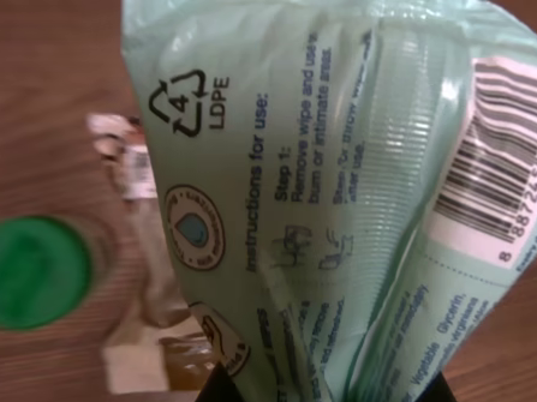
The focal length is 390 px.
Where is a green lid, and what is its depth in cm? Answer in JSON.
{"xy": [25, 259], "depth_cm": 22.2}
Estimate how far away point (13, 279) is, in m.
0.221
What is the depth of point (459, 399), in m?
0.387
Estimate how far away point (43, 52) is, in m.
0.298
